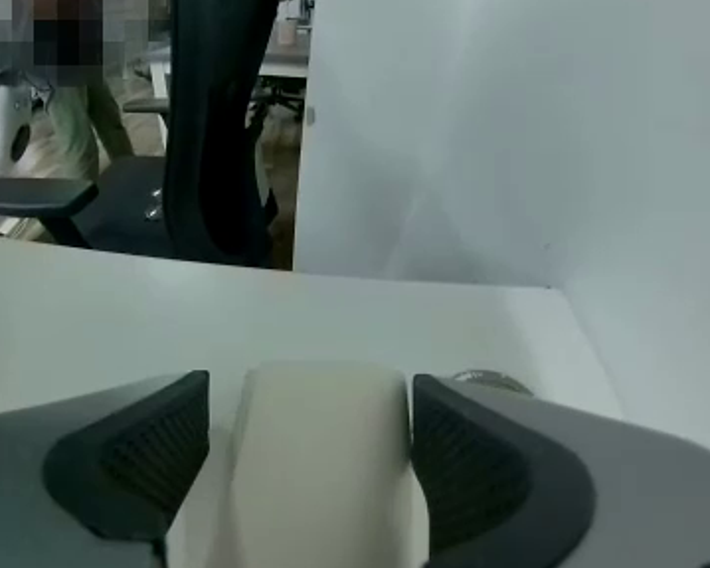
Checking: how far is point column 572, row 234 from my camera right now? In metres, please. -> 0.181 metres
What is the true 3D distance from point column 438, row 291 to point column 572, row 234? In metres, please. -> 0.105 metres
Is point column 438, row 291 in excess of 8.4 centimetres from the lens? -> yep
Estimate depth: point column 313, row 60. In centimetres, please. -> 30.3 centimetres
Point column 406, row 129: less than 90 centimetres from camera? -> yep
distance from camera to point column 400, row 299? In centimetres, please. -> 16.3 centimetres
